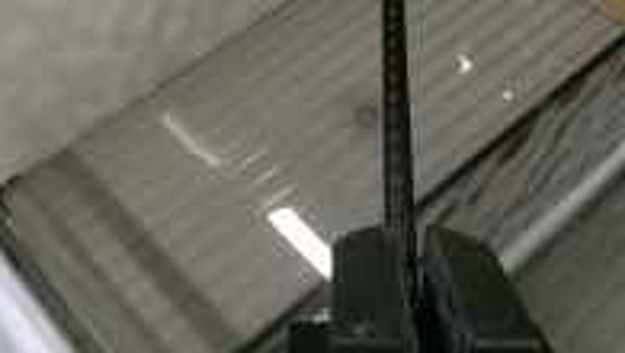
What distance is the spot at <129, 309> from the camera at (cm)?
23.7cm, roughly.

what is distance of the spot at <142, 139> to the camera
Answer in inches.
Estimated at 11.0in.

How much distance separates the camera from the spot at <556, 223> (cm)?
About 23.9cm from the camera.

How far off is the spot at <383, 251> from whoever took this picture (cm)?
I'd estimate 9.5cm.

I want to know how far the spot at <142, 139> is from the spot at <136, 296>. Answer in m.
Somewhere around 0.069m.

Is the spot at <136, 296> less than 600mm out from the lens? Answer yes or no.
yes

